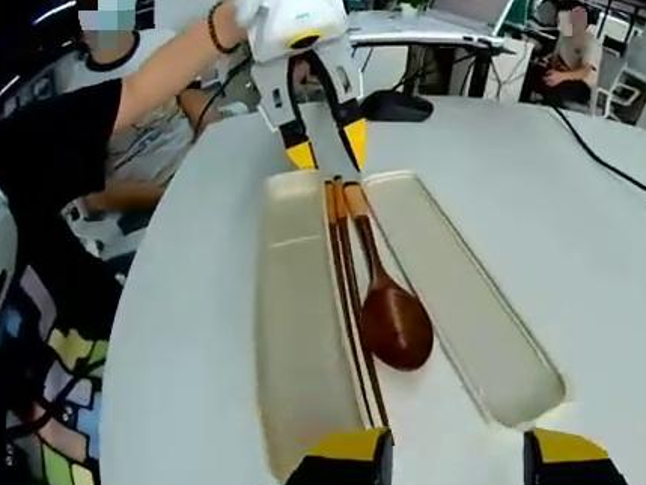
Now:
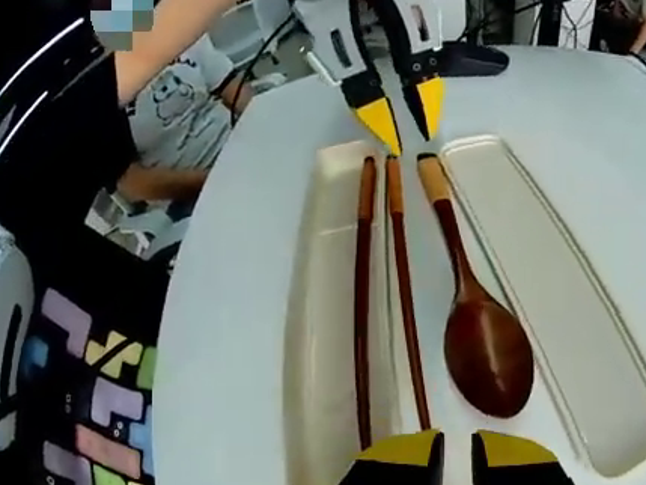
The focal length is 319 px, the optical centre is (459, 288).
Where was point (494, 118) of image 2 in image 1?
[413, 157]
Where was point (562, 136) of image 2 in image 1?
[469, 171]
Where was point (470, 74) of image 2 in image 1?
[397, 119]
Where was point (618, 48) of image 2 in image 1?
[549, 99]
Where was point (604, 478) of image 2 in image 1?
[506, 427]
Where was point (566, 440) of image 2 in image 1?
[467, 397]
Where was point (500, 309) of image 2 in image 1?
[406, 294]
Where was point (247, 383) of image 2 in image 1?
[197, 358]
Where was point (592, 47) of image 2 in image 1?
[522, 98]
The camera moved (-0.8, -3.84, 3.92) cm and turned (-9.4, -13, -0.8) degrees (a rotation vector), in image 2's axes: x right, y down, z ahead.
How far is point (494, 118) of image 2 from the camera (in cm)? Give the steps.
Match in image 1: (413, 157)
Lens distortion: too large to triangulate
Depth by eye ~ 24.8 cm
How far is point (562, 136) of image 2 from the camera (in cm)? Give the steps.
Match in image 1: (469, 171)
Lens distortion: too large to triangulate
Depth by eye ~ 23.7 cm
